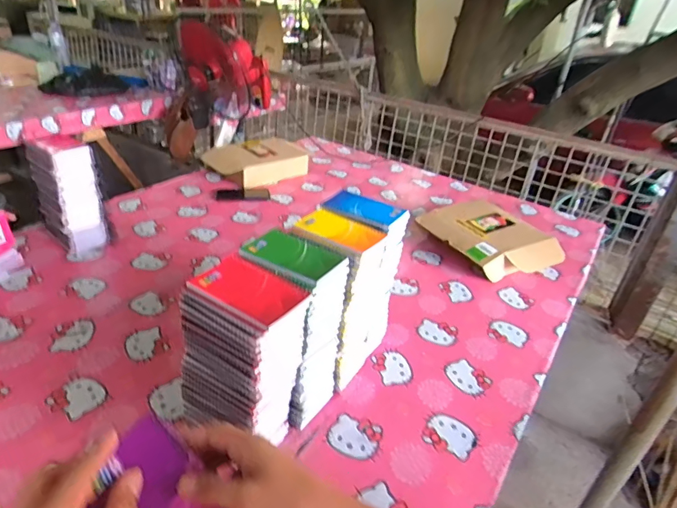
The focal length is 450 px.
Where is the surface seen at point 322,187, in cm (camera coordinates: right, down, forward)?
(-5.7, -23.8, 160.3)

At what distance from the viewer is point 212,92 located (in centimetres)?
231.7

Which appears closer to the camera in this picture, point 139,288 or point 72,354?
point 72,354

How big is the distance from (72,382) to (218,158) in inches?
38.93

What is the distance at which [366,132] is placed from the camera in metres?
1.98

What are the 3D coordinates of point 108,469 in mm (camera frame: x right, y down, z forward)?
(-174, 163, 339)

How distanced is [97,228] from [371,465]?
871 millimetres

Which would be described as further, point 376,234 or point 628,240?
point 628,240

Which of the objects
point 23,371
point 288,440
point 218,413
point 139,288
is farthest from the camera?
point 139,288

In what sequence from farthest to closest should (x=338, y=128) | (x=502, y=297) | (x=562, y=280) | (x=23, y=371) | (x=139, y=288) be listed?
(x=338, y=128), (x=562, y=280), (x=502, y=297), (x=139, y=288), (x=23, y=371)

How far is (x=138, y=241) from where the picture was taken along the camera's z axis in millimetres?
1179

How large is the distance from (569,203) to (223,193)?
4.408 feet

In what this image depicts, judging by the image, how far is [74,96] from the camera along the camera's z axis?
2459 millimetres

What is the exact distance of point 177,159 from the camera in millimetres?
2673

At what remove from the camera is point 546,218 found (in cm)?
163.6

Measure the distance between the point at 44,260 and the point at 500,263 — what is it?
112.1 cm

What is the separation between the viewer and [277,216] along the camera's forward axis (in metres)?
1.38

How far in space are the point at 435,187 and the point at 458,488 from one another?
122.8 centimetres

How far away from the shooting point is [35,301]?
947 mm

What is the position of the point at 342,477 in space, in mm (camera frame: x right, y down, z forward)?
(6, 331, 665)

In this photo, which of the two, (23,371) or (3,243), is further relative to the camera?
(3,243)

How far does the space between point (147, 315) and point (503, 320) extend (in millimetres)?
786

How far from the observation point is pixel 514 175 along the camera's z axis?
175.1 cm
